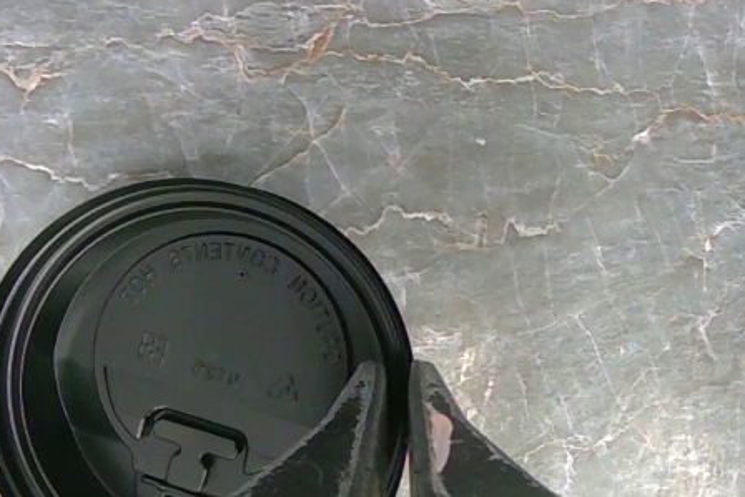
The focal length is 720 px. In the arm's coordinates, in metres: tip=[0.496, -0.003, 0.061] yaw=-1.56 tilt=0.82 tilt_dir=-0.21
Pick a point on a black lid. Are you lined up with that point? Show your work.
Black lid: pixel (190, 311)
Where the gripper would land if lowered vertically: (358, 343)
Offset right in the picture: about -0.041 m
Offset up in the picture: about 0.013 m
Picture right, in the arm's axes = (cos(yaw), sin(yaw)) = (cos(-1.56), sin(-1.56)) = (0.011, -1.000)
Picture up, in the arm's axes = (-sin(yaw), cos(yaw)) = (1.000, 0.011)
Move = offset right * picture right + offset up * picture up = -0.041 * (0.011, -1.000) + 0.013 * (1.000, 0.011) = (0.013, 0.041) m
Target = tip + move = (0.496, -0.003) + (0.013, 0.041) = (0.509, 0.038) m
Length of the move = sqrt(0.013^2 + 0.041^2) = 0.043 m
Lined up (within 0.02 m)? 0.043 >= 0.02, so no
